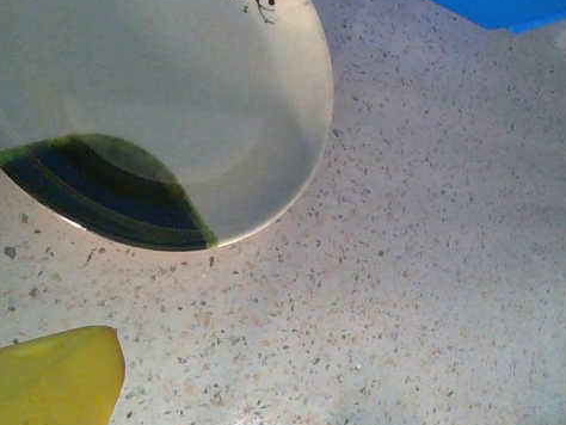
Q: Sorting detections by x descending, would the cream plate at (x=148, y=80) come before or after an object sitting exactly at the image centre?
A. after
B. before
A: A
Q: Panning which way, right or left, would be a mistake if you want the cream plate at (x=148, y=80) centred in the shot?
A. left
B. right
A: B
